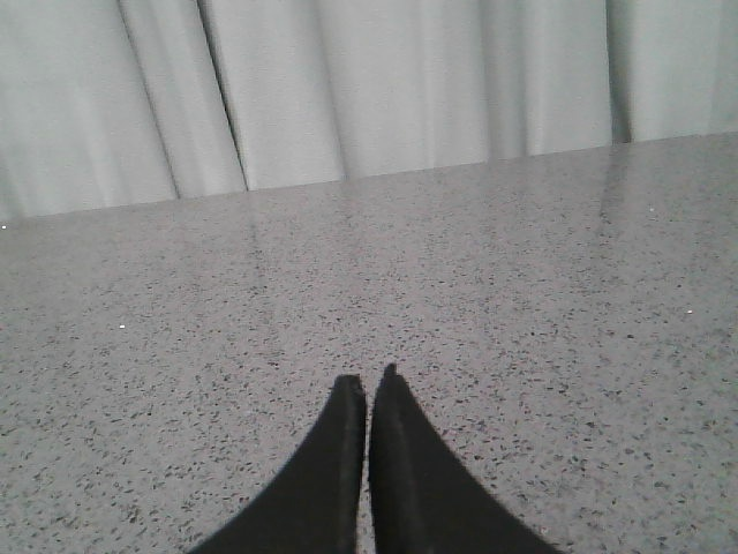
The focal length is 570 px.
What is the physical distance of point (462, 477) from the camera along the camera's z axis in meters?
0.08

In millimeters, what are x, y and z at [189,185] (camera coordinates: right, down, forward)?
(-191, -73, 603)

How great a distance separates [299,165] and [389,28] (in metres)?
0.16

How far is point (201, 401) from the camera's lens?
0.895 ft

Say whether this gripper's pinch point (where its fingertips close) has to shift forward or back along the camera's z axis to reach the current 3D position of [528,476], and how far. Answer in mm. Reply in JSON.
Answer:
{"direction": "forward", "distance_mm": 93}

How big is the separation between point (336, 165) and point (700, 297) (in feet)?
1.26

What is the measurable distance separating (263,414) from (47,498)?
0.288 feet

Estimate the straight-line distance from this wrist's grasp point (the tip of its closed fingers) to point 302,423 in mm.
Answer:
143

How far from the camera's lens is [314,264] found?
408 mm

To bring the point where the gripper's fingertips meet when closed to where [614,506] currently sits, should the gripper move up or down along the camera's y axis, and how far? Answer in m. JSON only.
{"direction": "down", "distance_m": 0.052}

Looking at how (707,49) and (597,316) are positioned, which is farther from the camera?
(707,49)

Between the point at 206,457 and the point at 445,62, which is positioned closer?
the point at 206,457

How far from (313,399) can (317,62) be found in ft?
1.31

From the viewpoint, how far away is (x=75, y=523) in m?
0.21

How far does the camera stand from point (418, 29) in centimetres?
55.6

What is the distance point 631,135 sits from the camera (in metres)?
0.63

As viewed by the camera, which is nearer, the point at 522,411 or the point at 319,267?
the point at 522,411

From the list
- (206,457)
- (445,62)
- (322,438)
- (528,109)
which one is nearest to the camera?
(322,438)

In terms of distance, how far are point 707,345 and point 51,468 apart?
297mm

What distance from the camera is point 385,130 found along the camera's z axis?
1.985 ft

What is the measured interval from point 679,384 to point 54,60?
22.52 inches

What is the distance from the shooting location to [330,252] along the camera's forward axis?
42.7 cm

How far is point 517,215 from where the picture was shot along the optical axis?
1.495ft

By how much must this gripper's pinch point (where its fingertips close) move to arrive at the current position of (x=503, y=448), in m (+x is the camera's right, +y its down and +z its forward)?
(0.053, 0.043, 0.107)

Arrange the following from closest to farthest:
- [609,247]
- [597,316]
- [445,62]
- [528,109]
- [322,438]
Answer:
[322,438] → [597,316] → [609,247] → [445,62] → [528,109]

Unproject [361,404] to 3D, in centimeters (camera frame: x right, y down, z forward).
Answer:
(-0.1, 2.6, 9.9)

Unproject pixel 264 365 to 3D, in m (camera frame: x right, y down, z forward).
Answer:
(-0.055, 0.057, 0.294)
